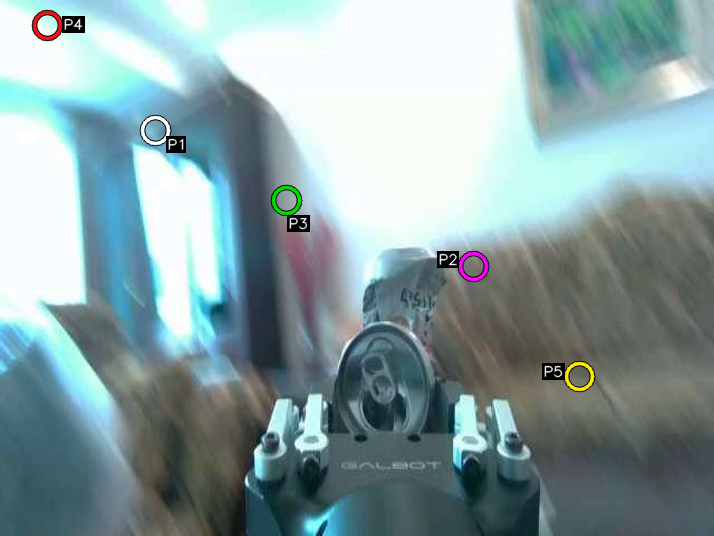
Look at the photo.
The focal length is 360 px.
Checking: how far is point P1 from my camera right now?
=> I'd say 9 ft.
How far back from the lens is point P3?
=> 9 ft or so.
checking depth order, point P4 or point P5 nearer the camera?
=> Should be point P5.
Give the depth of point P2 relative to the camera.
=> Its depth is about 6 ft.
